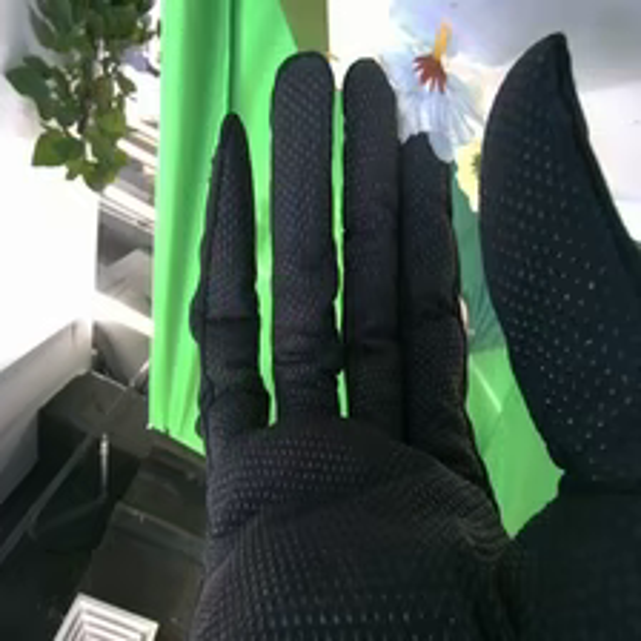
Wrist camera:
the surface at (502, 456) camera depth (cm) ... 141
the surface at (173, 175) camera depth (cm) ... 129
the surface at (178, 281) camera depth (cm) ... 137
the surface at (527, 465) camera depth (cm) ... 140
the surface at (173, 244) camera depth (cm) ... 134
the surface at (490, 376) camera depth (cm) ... 136
